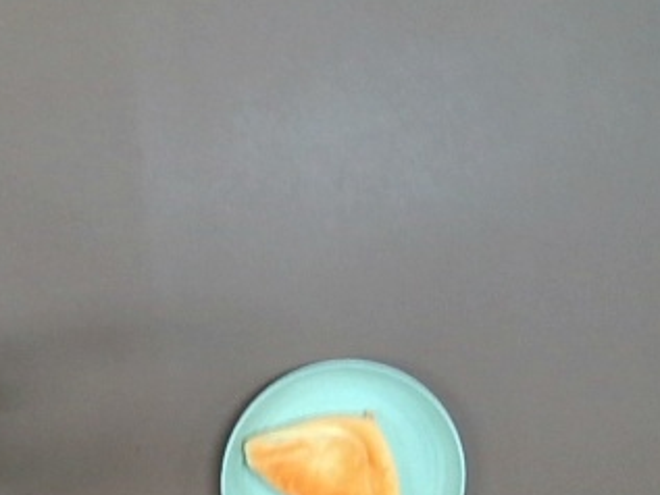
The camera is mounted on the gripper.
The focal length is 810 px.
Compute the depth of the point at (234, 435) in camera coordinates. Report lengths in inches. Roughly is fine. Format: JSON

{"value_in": 25}

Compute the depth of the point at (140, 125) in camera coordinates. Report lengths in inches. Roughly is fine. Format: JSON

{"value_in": 25}

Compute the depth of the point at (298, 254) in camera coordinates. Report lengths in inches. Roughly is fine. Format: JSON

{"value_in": 26}

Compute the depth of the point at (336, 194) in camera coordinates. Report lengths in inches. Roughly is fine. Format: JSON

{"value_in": 26}

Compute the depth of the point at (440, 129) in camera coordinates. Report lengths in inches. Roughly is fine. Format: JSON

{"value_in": 26}

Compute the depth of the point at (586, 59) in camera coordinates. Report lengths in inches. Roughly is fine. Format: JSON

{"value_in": 27}

